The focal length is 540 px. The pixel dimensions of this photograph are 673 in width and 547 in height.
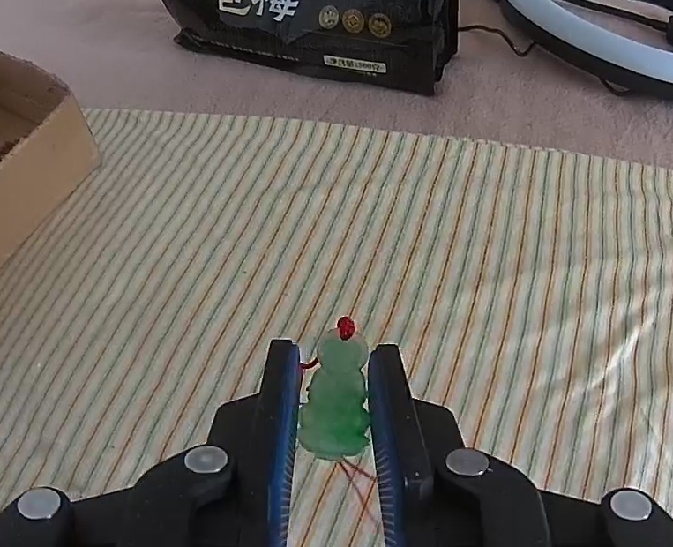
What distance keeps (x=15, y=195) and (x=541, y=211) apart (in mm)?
315

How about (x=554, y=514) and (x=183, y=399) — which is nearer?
(x=554, y=514)

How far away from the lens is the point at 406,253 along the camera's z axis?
0.288 meters

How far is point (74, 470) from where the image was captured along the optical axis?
0.233 m

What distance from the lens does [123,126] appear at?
1.210 feet

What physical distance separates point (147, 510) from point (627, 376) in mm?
241

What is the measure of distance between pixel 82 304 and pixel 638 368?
0.299 meters

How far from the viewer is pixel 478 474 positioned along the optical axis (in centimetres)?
8.0

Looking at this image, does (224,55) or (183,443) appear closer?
(183,443)

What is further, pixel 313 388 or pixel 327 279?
pixel 327 279

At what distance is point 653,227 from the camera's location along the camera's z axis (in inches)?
11.14

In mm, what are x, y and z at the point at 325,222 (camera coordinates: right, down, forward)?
(-6, -28, 304)

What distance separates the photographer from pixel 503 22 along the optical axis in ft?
1.361

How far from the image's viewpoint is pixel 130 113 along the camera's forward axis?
371 millimetres

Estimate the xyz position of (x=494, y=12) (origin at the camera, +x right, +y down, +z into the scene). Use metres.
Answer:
(0.142, -0.227, 0.425)

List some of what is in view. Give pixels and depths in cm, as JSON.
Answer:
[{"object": "green jade pendant", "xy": [336, 400], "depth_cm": 12.4}]

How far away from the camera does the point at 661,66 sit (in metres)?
0.322

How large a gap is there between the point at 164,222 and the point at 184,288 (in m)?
0.051
